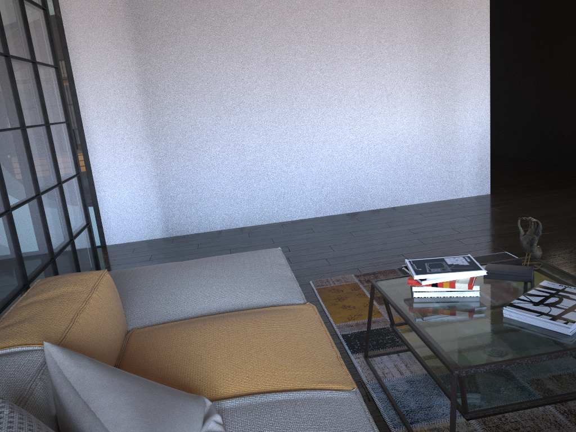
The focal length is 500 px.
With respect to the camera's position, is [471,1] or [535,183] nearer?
[471,1]

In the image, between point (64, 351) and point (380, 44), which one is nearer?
point (64, 351)

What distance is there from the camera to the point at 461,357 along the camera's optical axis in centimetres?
149

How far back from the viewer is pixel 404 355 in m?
2.29

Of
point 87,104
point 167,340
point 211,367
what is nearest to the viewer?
point 211,367

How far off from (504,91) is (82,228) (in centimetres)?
632

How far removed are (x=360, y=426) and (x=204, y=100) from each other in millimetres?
3845

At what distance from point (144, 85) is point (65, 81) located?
68cm

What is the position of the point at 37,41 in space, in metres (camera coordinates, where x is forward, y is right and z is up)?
(3.14, -1.57, 1.12)

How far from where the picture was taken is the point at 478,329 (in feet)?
5.38

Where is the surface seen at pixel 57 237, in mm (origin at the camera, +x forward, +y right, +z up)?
(3022, -1395, -112)

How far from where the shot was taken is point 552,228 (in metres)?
3.93

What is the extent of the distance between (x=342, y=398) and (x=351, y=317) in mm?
1331

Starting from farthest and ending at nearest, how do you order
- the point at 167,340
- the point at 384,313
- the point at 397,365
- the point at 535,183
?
the point at 535,183 → the point at 384,313 → the point at 397,365 → the point at 167,340

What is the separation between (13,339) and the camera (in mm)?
1364

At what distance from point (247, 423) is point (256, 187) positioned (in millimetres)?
3719

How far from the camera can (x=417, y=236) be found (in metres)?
4.07

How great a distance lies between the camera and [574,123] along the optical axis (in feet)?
19.8

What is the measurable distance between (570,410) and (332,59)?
3.70 m

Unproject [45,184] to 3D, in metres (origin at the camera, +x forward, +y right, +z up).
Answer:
(2.93, -1.43, 0.20)

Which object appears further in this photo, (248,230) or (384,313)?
(248,230)

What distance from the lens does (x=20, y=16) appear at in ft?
9.50

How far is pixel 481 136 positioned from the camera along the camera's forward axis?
5.12 meters
